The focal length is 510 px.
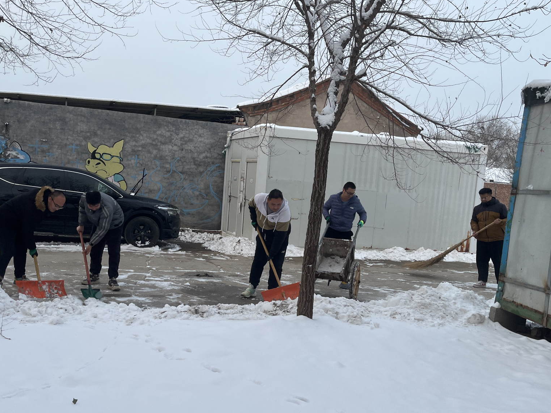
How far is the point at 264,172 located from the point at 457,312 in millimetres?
6313

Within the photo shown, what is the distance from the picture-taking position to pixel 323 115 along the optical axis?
4.92 m

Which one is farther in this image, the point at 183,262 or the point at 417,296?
the point at 183,262

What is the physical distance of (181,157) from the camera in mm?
15179

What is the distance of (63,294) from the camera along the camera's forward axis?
595 cm

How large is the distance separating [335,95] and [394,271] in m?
6.49

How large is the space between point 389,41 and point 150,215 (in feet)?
23.7

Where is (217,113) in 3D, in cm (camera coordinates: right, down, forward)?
(-200, -316, 1747)

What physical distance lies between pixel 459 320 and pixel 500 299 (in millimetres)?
566

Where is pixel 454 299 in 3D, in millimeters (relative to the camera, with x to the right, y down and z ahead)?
(2551, 1332, 7409)

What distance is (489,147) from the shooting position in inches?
279

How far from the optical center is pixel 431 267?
461 inches

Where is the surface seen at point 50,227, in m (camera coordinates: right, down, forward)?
(-4.62, 0.43, 10.22)

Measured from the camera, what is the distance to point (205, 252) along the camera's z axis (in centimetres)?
1152

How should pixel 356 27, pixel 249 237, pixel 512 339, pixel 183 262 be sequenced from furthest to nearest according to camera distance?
1. pixel 249 237
2. pixel 183 262
3. pixel 512 339
4. pixel 356 27

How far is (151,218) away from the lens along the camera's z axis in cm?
1111

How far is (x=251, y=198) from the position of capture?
41.3ft

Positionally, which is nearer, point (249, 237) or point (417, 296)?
point (417, 296)

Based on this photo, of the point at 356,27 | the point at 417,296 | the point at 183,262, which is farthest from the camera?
the point at 183,262

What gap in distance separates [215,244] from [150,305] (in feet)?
21.2

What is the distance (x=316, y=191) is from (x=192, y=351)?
189cm

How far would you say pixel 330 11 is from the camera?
17.7 ft
